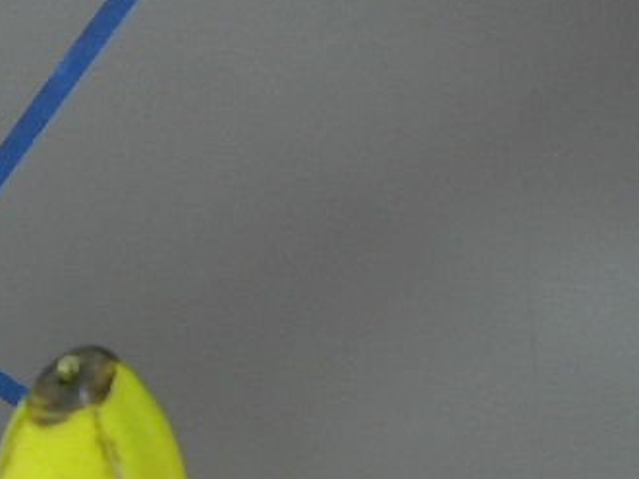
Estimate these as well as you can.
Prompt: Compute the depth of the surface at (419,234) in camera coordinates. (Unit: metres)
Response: About 0.399 m

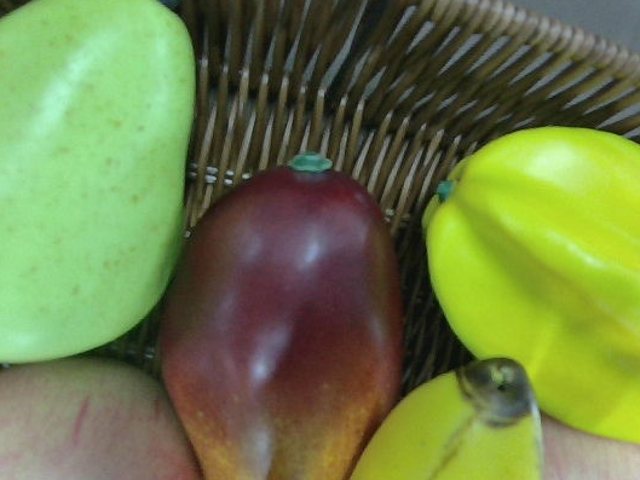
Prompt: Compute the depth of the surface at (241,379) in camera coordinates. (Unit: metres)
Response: About 0.129 m

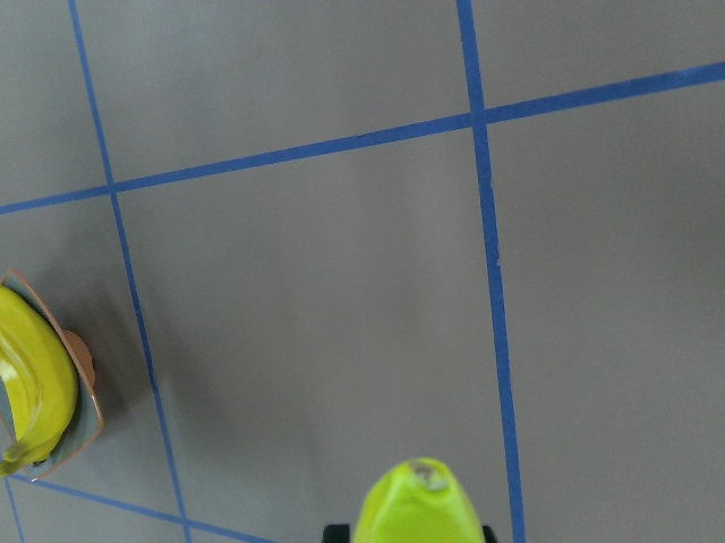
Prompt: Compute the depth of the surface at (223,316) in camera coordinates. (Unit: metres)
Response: About 0.523 m

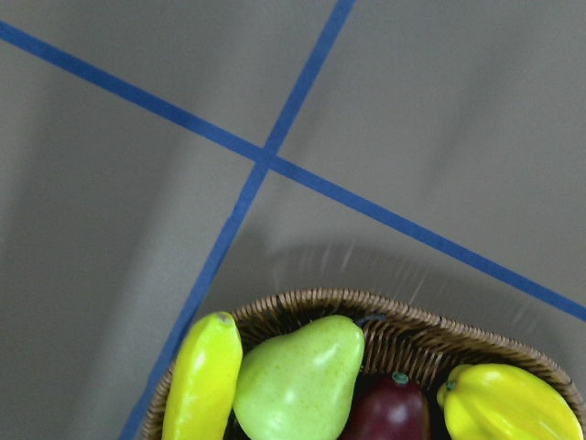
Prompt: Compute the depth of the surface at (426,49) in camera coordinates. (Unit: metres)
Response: About 0.273 m

